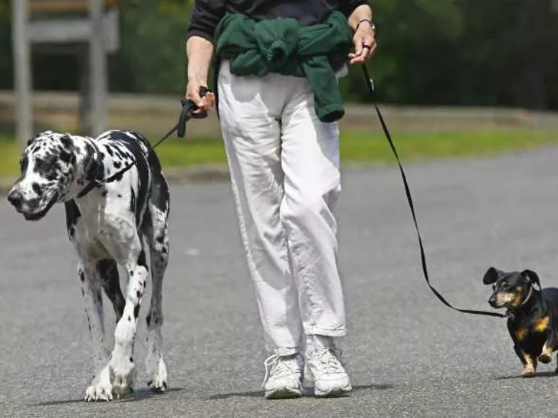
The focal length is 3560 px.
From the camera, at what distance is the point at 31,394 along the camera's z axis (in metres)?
14.4

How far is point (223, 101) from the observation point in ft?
43.7

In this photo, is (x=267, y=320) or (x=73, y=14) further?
(x=73, y=14)

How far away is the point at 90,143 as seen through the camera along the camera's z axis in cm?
1369

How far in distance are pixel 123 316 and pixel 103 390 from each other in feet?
1.02

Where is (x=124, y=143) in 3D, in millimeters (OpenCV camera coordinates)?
(-623, -264, 14361)

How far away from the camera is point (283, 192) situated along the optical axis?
43.8 feet

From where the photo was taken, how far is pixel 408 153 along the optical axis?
199 feet

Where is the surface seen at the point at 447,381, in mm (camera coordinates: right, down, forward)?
(669, 687, 14163)

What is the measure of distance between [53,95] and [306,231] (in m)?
63.1

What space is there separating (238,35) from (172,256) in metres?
13.9

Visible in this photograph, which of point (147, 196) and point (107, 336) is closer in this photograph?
point (147, 196)

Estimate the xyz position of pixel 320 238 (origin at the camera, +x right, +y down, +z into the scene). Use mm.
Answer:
(153, 108, 13086)

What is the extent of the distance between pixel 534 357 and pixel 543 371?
1.57 ft

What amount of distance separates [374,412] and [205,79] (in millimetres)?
1690

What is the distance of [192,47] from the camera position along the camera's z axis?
1355 centimetres

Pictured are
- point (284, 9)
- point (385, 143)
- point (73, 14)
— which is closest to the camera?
point (284, 9)

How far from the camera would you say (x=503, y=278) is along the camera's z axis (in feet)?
45.4

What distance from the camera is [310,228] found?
13.0m

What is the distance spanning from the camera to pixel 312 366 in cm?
1316

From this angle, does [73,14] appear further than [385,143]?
No

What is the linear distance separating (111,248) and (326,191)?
1.09m

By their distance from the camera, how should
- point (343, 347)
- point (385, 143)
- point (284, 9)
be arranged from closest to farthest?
point (284, 9) → point (343, 347) → point (385, 143)
